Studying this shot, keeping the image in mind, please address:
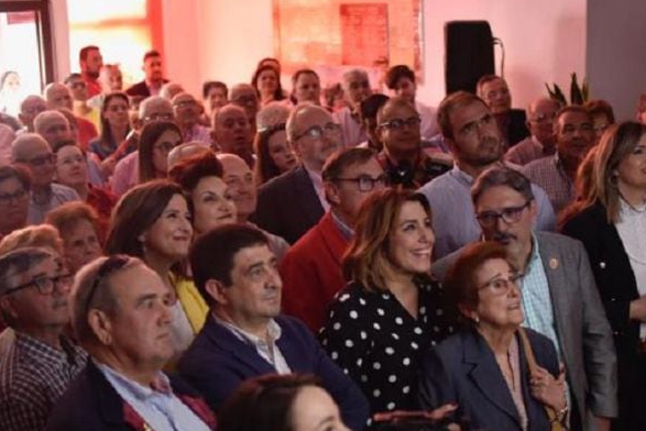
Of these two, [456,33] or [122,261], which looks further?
[456,33]

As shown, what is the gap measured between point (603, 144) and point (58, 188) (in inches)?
96.6

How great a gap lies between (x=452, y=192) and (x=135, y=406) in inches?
81.0

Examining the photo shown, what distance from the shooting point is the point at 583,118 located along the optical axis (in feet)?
17.5

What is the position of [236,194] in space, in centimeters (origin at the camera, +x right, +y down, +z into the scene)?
(-34, -8, 456)

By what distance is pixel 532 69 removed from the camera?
8703 millimetres

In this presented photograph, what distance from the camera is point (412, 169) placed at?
5.30 m

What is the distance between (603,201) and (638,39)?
475 cm

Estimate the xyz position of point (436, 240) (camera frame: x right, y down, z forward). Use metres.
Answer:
(0.42, 0.09, 4.30)

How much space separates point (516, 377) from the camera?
3.22 m

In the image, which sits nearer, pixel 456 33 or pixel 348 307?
pixel 348 307

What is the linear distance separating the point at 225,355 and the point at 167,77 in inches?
416

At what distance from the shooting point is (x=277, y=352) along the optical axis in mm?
3083

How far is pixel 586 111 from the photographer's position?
5.42m

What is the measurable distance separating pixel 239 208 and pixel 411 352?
4.91 ft

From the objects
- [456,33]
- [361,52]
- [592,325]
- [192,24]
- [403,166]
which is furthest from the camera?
[192,24]

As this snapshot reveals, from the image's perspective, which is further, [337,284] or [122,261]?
[337,284]

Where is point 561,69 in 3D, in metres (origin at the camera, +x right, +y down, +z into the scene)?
(1.71, -1.04, 8.44)

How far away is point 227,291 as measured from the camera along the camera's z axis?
3.04m

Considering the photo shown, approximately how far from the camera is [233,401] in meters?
2.14

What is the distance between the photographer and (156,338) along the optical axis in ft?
8.52

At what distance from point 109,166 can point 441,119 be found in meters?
3.01

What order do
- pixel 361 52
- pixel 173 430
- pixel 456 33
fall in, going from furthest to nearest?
pixel 361 52 > pixel 456 33 > pixel 173 430
